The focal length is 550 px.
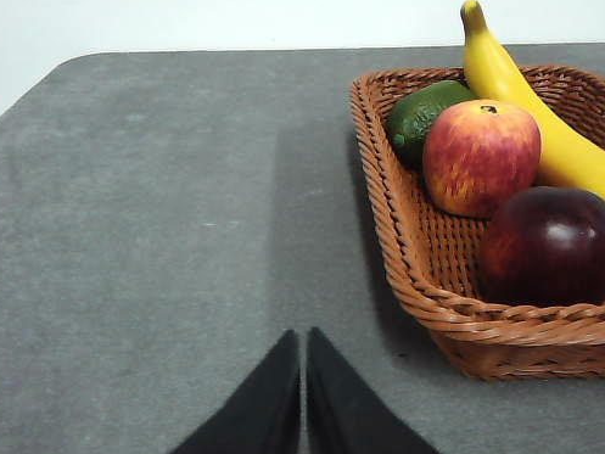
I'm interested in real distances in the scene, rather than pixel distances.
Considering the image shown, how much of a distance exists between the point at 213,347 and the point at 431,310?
0.118 meters

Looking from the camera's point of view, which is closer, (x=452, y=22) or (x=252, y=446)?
(x=252, y=446)

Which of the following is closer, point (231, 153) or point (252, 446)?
point (252, 446)

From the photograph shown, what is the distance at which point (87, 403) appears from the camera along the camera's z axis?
25.2 centimetres

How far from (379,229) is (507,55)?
8.52 inches

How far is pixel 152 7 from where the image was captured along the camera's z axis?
66.1cm

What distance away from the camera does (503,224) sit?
0.889 ft

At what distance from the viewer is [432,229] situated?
1.133 ft

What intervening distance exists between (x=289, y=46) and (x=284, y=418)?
0.657 meters

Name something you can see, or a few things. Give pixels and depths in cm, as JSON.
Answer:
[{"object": "wicker basket", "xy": [441, 309], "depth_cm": 21.2}, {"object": "green fruit", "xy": [425, 117], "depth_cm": 37.9}, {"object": "banana", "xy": [550, 127], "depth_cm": 36.5}, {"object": "red-orange fruit", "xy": [481, 157], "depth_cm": 31.8}, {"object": "plum", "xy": [548, 247], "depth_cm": 25.2}]

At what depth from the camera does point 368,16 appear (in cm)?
68.0

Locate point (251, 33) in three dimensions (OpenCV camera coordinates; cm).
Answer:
(-6.4, -24.2, 68.5)

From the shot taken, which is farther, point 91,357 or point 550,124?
point 550,124

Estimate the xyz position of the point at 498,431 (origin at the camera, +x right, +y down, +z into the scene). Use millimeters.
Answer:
(84, 87, 239)

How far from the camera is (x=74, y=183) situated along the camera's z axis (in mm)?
418

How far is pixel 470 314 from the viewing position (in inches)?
8.35

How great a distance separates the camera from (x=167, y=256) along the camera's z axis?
343 millimetres

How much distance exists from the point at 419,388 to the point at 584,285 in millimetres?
89
